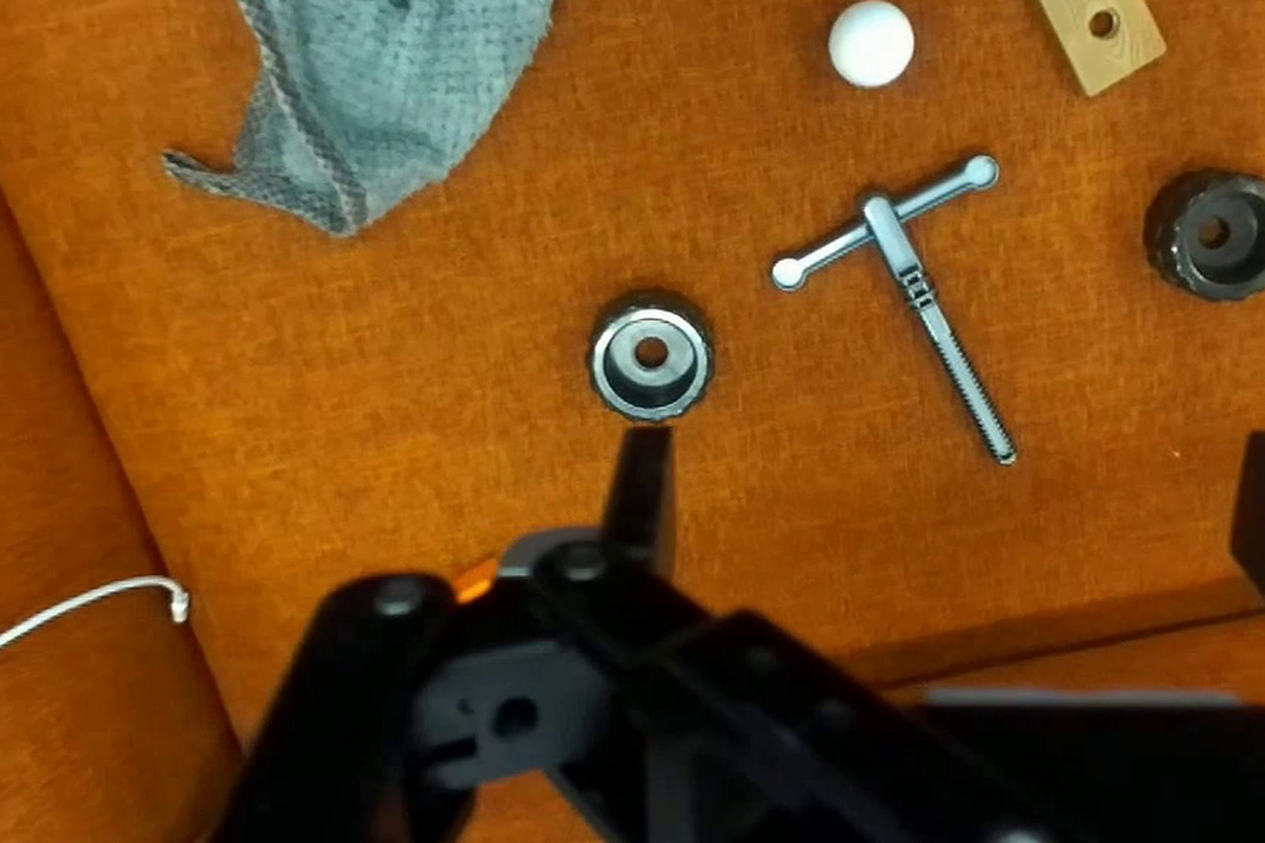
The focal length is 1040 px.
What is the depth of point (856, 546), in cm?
53.2
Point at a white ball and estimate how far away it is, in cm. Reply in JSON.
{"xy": [871, 33], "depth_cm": 44.0}
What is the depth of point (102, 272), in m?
0.483
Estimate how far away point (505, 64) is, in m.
0.436
